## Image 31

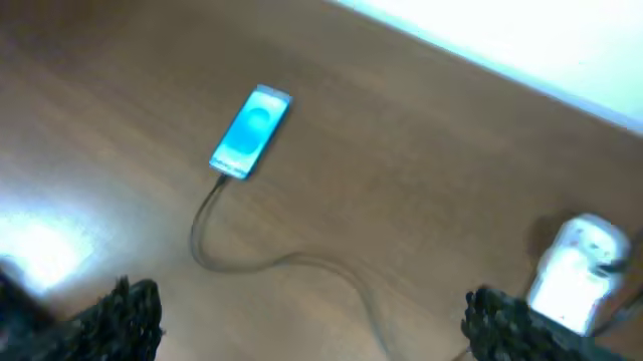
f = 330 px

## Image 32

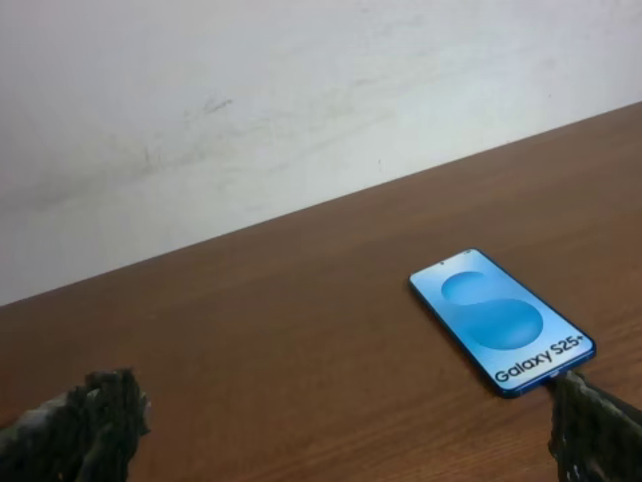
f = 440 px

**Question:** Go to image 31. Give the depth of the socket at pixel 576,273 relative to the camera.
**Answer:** ~40.0 centimetres.

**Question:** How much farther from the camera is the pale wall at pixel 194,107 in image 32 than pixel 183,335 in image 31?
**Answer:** 10.1 centimetres.

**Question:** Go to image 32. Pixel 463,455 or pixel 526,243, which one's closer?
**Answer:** Pixel 463,455.

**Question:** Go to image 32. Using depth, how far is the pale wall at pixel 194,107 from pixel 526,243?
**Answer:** ~42.6 centimetres.

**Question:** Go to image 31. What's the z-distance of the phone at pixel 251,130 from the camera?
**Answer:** ~55.3 centimetres.

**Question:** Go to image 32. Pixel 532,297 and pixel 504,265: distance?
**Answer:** ~6.3 centimetres.

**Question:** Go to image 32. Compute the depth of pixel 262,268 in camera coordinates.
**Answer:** ~52.1 centimetres.

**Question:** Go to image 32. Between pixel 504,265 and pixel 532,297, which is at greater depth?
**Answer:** Pixel 504,265.

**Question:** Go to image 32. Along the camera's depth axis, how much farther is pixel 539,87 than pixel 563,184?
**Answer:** ~11.5 centimetres.

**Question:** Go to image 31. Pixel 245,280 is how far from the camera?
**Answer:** ~48.1 centimetres.

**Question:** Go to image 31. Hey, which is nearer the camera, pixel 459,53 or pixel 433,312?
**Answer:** Pixel 433,312.

